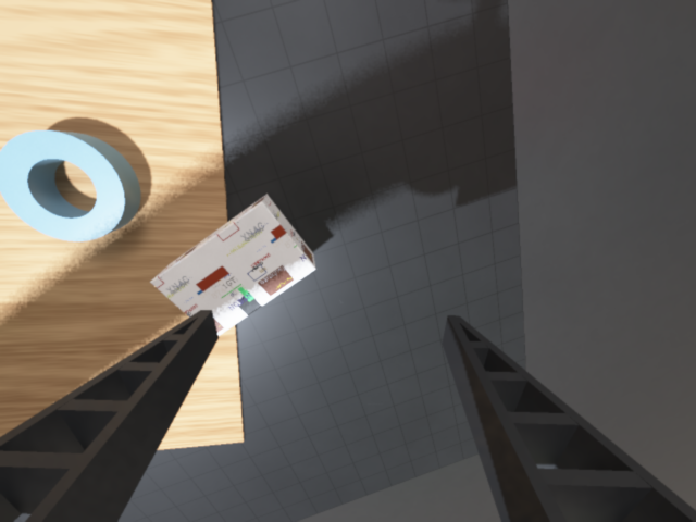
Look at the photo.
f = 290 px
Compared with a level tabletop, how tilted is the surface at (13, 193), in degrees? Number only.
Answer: 0
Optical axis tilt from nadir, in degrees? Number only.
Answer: 23
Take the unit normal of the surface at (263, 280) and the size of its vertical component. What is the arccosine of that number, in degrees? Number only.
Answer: 0
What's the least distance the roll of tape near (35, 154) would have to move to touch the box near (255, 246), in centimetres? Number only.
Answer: 3.5
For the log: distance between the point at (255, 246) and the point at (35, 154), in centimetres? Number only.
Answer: 11.9
